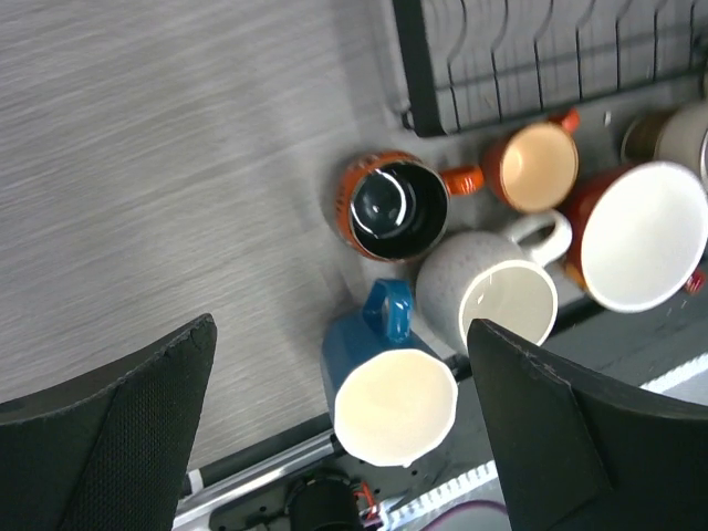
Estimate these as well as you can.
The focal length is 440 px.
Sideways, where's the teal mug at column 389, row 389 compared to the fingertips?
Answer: right: 0.026 meters
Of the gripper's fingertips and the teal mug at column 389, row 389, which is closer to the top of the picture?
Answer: the gripper's fingertips
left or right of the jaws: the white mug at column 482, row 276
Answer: right
